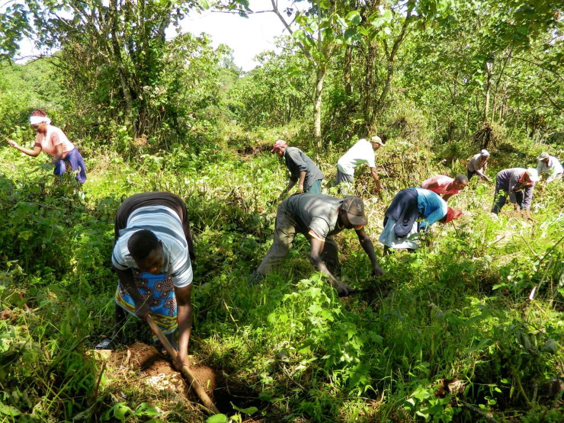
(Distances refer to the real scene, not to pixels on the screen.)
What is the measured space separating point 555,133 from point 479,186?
11.8 metres

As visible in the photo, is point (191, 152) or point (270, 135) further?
point (270, 135)

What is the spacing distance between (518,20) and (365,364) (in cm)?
244

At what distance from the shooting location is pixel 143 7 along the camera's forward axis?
8102 millimetres

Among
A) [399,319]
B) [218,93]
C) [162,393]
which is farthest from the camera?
[218,93]

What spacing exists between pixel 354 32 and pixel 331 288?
2085 mm

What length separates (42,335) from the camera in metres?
2.22

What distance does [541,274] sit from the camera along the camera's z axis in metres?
3.67

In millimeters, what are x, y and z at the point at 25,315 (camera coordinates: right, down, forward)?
(-1629, 660, 2330)

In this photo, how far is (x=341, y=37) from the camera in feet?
10.3

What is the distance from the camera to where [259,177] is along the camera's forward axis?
6160 millimetres

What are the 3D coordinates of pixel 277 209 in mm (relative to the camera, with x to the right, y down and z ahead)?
(-44, -21, 3924)

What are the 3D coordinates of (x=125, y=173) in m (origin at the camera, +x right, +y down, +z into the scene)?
(-2.93, -0.72, 6.87)

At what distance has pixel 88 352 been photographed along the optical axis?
8.15ft

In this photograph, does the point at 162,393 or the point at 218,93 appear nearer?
the point at 162,393

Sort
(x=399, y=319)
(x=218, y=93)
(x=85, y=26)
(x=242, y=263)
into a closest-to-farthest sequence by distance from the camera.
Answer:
1. (x=399, y=319)
2. (x=242, y=263)
3. (x=85, y=26)
4. (x=218, y=93)

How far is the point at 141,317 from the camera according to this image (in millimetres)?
2535

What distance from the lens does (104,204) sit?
15.8ft

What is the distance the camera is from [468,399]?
2342mm

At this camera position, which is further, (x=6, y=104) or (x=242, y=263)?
(x=6, y=104)

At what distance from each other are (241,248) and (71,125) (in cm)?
690

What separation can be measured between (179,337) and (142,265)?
0.66 m

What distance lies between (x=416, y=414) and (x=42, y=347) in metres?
2.27
